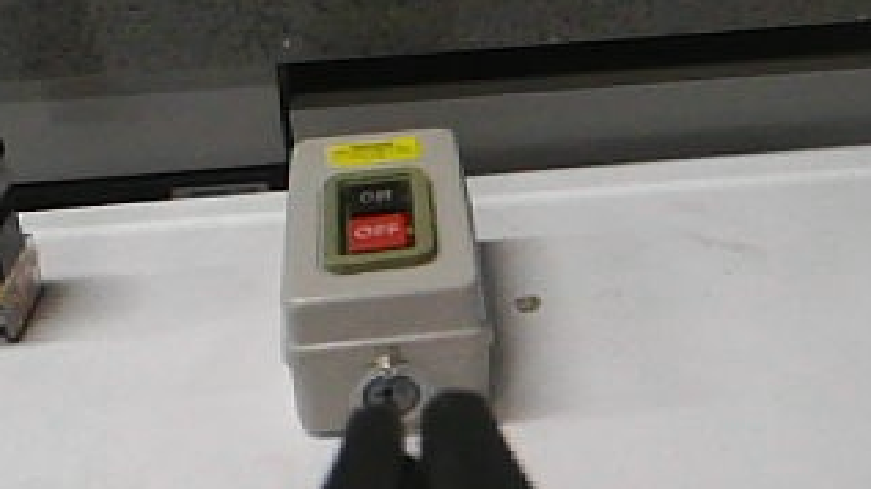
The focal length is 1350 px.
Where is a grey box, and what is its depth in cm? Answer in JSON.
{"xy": [386, 273], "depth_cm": 38.3}
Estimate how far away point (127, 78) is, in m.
0.517
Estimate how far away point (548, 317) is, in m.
0.443
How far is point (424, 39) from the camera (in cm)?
49.7
